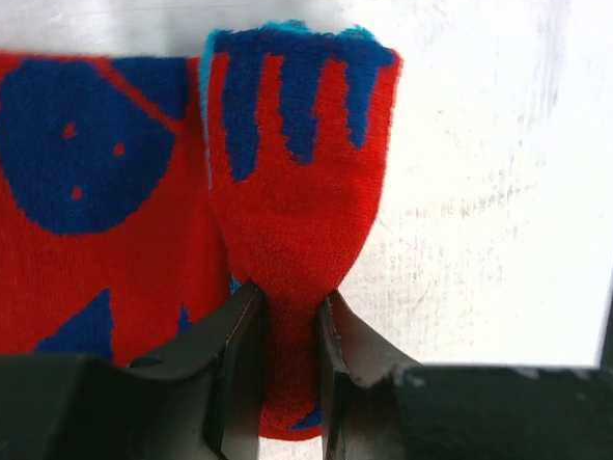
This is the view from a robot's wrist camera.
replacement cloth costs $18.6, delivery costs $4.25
**Question:** In this image, which is closer: the towel located at (298, 214) or point (143, 339)?
**Answer:** towel located at (298, 214)

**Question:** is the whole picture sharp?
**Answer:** no, it looks a bit soft and blurry, especially around the edges.

**Question:** Depth to point (276, 309), please. Answer in inches. Round it.
**Answer:** 5

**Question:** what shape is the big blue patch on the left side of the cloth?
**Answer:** it's roughly round, like a circle with a few small dots in it.

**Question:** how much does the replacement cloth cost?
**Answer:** the replacement cloth costs $18.6.

**Question:** Tell me whether point (128, 65) is closer to the camera than point (477, 335). Yes or no?
**Answer:** Yes

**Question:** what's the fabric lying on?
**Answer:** a shiny white surface

**Question:** Could you estimate how far point (249, 125) is from the camera? Answer in inches. Round it.
**Answer:** 4

